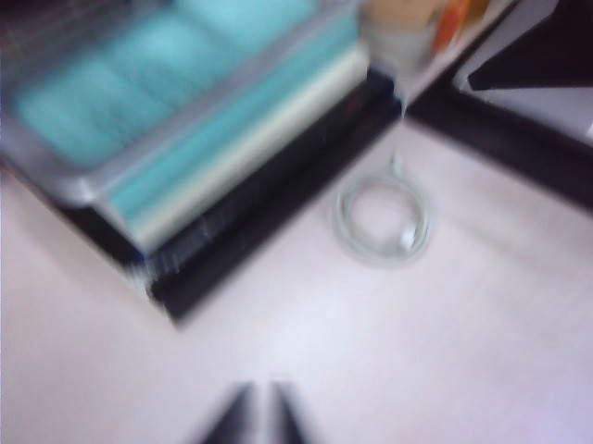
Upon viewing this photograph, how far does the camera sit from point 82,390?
281 millimetres

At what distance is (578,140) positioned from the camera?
38.0cm

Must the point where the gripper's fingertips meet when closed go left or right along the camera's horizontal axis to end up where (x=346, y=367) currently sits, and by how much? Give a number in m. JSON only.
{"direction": "right", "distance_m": 0.037}

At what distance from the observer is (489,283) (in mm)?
319

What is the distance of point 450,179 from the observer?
374 millimetres

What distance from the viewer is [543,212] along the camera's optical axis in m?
0.354

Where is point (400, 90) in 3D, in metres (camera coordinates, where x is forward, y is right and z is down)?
(0.439, 0.100, -0.139)

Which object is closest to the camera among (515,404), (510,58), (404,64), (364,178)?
(510,58)

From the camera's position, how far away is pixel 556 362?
286 millimetres

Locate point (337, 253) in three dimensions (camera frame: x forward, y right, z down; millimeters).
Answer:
(334, 26, 25)

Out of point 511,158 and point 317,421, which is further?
point 511,158

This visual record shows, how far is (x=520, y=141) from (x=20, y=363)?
0.446 m

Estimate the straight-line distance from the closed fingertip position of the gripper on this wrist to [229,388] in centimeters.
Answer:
20.3

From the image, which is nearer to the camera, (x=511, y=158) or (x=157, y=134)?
(x=157, y=134)

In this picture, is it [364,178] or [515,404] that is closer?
[515,404]

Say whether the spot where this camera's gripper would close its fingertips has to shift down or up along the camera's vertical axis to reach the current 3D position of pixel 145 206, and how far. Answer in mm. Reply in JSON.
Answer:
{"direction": "up", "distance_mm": 48}

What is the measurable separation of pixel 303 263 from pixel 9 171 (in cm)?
28.9

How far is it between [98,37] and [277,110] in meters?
0.157

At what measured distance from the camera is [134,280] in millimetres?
273

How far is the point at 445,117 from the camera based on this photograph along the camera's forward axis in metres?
0.416

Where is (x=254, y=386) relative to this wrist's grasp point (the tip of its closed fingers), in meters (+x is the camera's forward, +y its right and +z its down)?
(0.186, -0.024, 0.071)

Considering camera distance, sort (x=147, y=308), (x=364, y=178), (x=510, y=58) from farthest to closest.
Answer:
1. (x=364, y=178)
2. (x=147, y=308)
3. (x=510, y=58)

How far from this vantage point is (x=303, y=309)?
0.310 meters

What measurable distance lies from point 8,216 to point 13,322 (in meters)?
0.102

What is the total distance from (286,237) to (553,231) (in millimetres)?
217

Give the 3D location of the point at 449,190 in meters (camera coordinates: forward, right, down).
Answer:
(0.368, 0.127, -0.029)

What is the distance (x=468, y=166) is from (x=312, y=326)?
20.7cm
